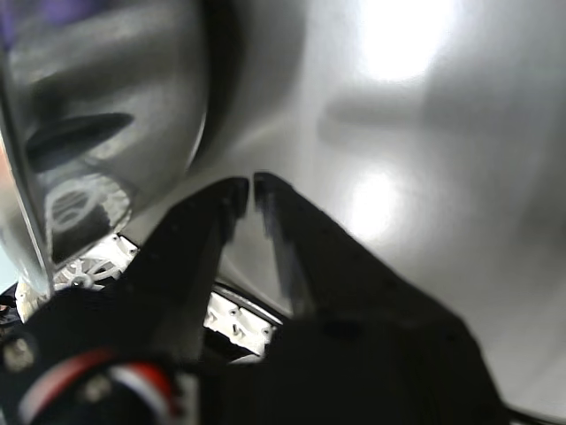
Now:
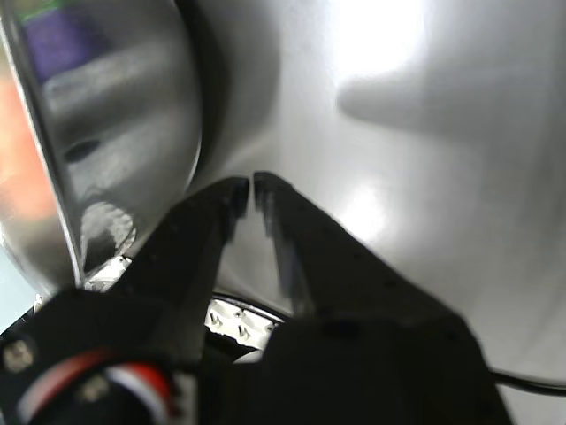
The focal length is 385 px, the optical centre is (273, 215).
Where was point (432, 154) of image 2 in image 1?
[473, 161]
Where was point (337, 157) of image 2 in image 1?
[360, 151]
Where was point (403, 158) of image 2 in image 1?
[439, 161]
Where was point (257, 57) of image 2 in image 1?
[277, 27]
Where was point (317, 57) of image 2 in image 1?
[348, 33]
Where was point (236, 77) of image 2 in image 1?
[250, 49]
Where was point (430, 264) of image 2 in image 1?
[452, 285]
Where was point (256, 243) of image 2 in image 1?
[259, 238]
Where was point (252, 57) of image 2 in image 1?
[270, 27]
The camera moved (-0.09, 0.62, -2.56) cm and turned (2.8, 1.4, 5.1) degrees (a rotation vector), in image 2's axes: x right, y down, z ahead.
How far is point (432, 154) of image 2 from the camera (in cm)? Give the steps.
In image 1: (473, 161)
Lens distortion: too large to triangulate
Depth by eye ≈ 14.2 cm
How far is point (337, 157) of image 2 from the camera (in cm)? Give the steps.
In image 1: (360, 151)
Lens distortion: small
With the camera's turn undone = (360, 151) rotated by (-2.8, -1.4, -5.1) degrees = (344, 163)
Shift in x = 344 − 337 = 7 px, too small to triangulate
Depth by eye ≈ 16.8 cm
